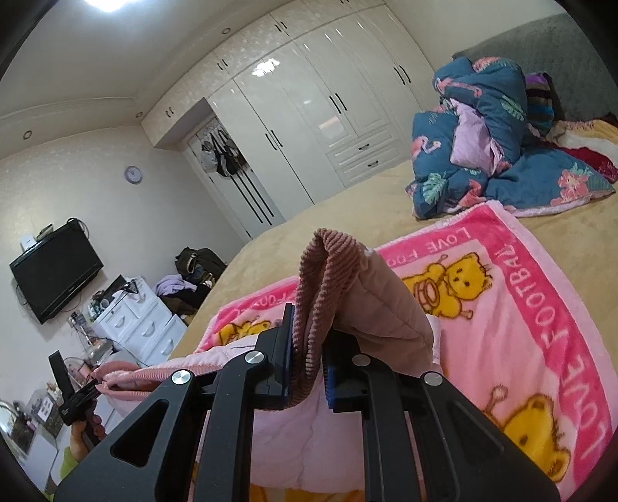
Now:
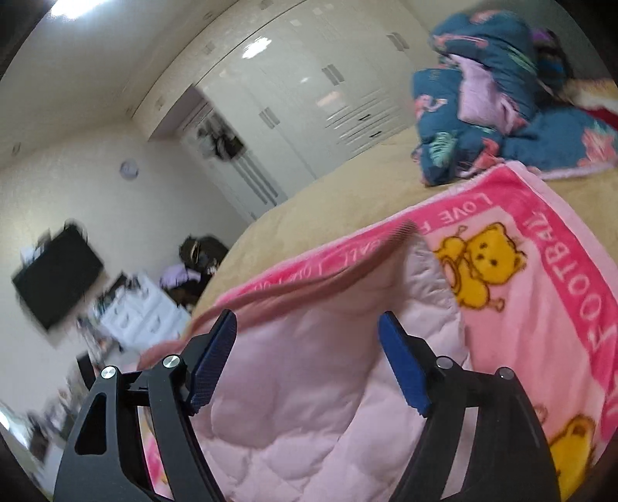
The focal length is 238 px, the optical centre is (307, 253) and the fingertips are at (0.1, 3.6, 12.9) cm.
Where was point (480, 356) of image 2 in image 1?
[452, 351]
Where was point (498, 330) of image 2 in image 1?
[467, 333]
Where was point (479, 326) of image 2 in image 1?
[452, 330]
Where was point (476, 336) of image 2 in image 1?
[449, 337]
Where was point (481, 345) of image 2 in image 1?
[453, 343]
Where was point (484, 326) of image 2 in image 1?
[456, 330]
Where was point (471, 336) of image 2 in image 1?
[445, 337]
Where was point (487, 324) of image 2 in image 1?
[459, 329]
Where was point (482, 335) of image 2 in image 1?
[454, 337]
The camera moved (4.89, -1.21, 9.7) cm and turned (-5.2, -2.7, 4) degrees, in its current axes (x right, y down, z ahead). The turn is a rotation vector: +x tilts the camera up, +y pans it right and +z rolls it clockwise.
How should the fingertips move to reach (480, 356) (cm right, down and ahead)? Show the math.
In image 1: (452, 351)
Lens distortion: too large to triangulate
Estimated depth ≈ 21.5 cm
Right of the camera ≈ 21.5 cm
Down from the camera ≈ 12.7 cm
Offset = (right, down, depth) − fingertips = (21.5, 12.7, 21.5) − (0.1, 3.6, 12.9) = (21.4, 9.1, 8.6) cm
Between the fingers? no
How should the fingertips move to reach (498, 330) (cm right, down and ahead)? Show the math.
In image 1: (467, 333)
Lens distortion: too large to triangulate
Estimated depth ≈ 21.8 cm
Right of the camera ≈ 24.5 cm
Down from the camera ≈ 9.9 cm
Offset = (right, down, depth) − fingertips = (24.5, 9.9, 21.8) − (0.1, 3.6, 12.9) = (24.4, 6.3, 8.9) cm
Between the fingers? no
